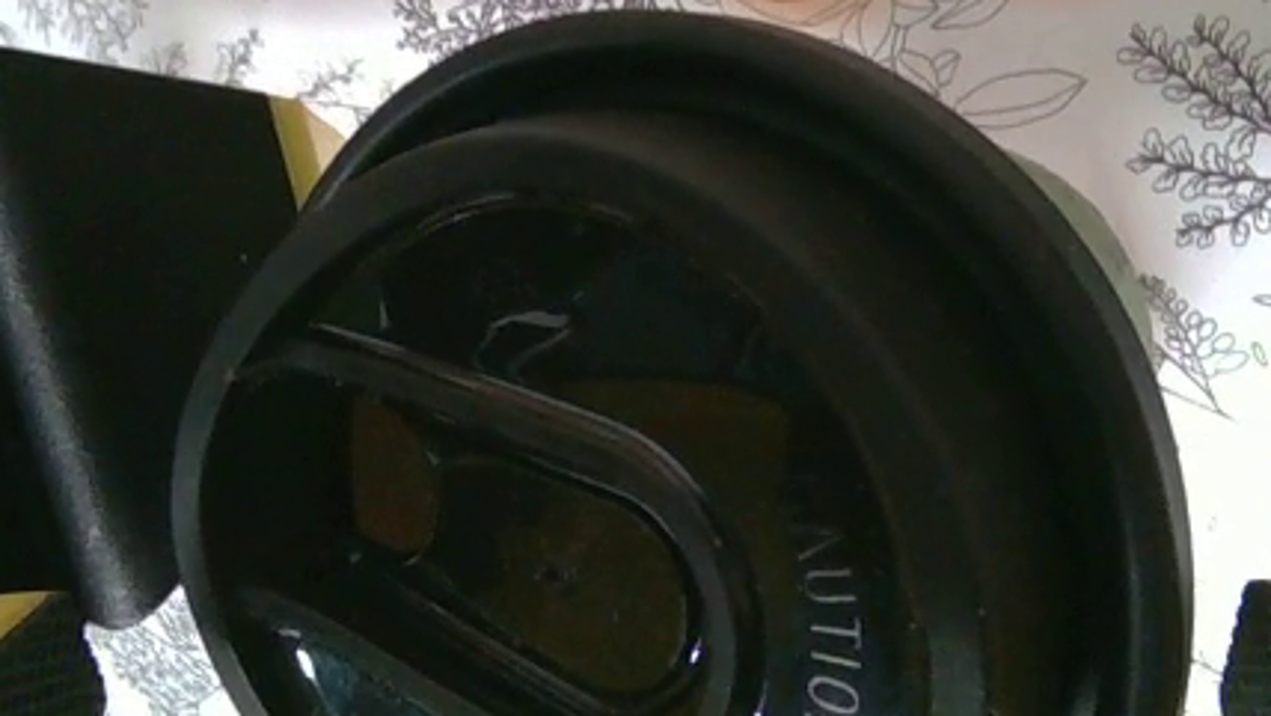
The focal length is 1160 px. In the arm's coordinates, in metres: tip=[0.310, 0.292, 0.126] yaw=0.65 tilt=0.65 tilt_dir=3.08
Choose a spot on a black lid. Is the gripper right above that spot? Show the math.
Black lid: at (684, 527)
Where the gripper would land: (664, 640)
Error right in the image: about 0.006 m
Error up in the image: about 0.012 m
Image right, in the arm's axes = (cos(yaw), sin(yaw)) = (cos(0.65), sin(0.65)) = (0.796, 0.605)
Image up, in the arm's axes = (-sin(yaw), cos(yaw)) = (-0.605, 0.796)
Move = error right * image right + error up * image up = 0.006 * (0.796, 0.605) + 0.012 * (-0.605, 0.796) = (-0.002, 0.013) m
New position = tip + move = (0.310, 0.292) + (-0.002, 0.013) = (0.308, 0.305) m
Length of the move = sqrt((-0.002)^2 + 0.013^2) = 0.013 m
Lined up (within 0.02 m)? 0.013 < 0.02, so yes
